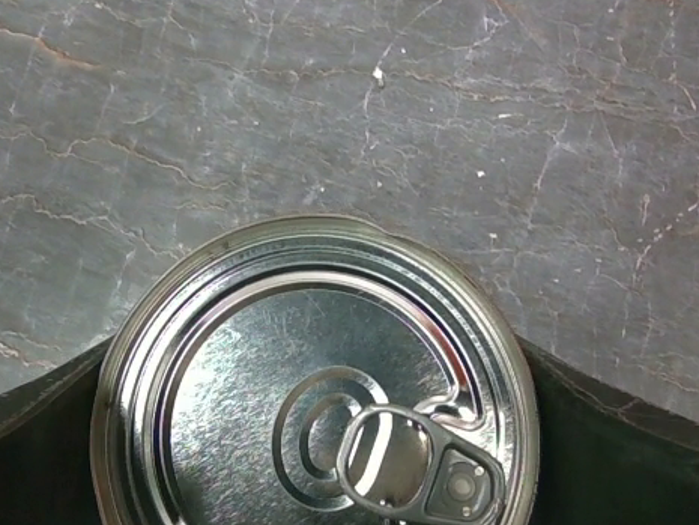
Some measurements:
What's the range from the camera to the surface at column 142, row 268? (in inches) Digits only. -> 9.0
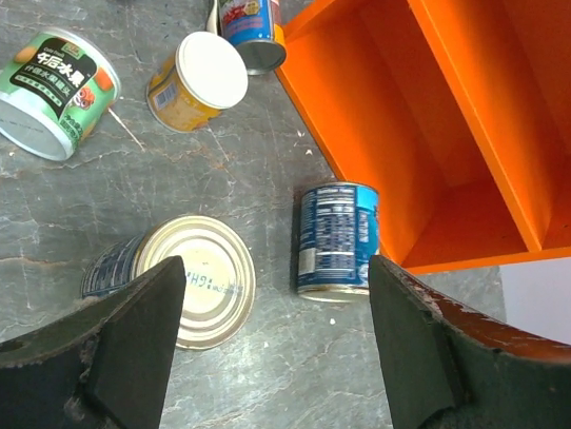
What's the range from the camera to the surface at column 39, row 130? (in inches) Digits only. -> 10.6
